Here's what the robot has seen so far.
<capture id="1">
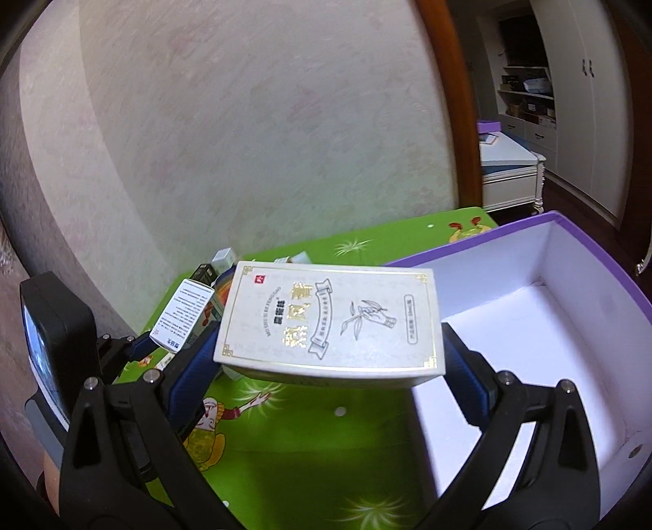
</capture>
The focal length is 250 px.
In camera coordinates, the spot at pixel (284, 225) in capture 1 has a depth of five hundred forty-one millimetres.
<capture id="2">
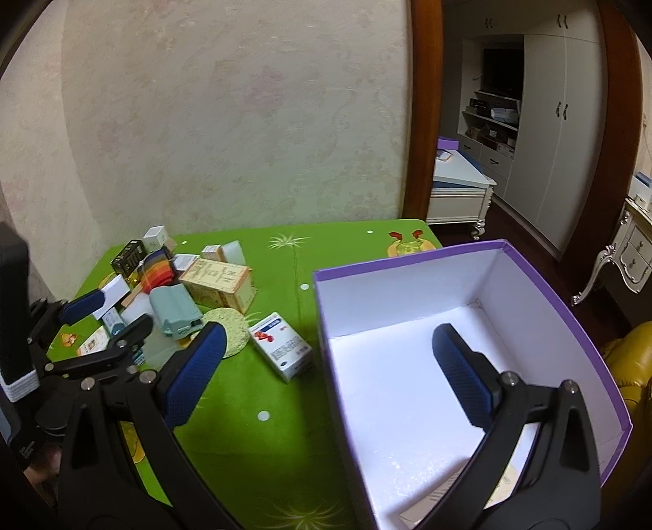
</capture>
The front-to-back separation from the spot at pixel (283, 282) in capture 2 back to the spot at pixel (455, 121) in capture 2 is one thousand nine hundred ninety-five millimetres.
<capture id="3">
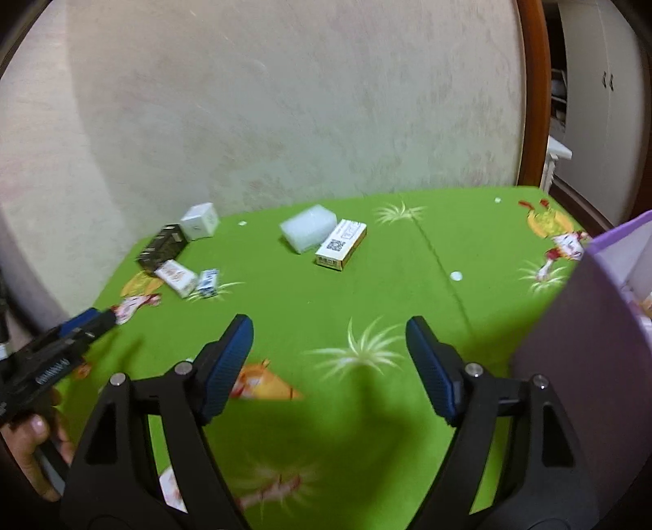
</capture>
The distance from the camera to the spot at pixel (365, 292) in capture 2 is two hundred fifty-one millimetres.
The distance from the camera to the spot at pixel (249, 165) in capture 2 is four hundred thirty-four millimetres.
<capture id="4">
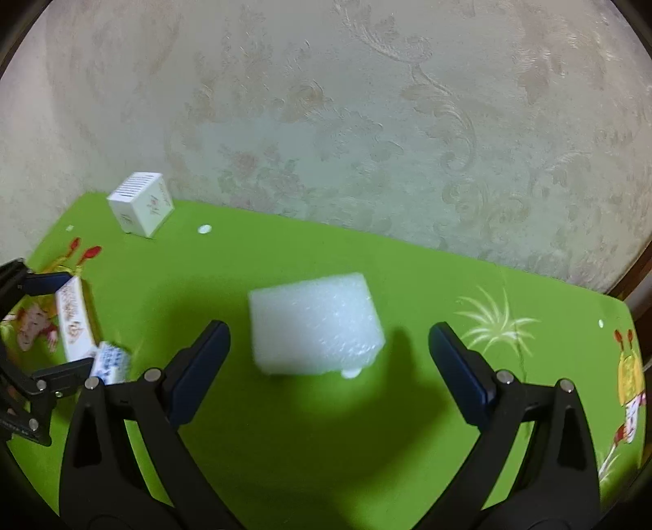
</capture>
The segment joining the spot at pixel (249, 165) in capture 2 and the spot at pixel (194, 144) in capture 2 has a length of one hundred eighteen millimetres.
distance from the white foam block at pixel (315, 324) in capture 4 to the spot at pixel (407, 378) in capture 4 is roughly fifty-seven millimetres
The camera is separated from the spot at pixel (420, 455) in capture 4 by eighty-five millimetres.
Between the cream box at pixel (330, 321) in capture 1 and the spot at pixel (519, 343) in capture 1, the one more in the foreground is the cream box at pixel (330, 321) in capture 1.
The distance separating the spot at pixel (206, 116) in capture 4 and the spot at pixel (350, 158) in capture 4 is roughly one hundred six millimetres.
